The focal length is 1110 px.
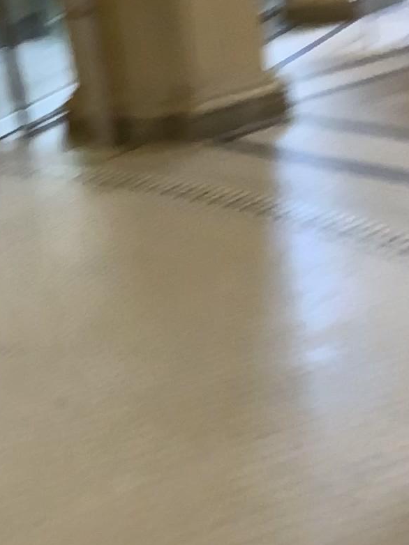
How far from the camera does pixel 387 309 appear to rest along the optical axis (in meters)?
3.85

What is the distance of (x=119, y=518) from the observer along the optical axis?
2.81 metres

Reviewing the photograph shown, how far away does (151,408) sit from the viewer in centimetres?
338

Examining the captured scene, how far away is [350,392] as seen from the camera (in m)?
3.29

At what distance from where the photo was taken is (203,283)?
14.3ft
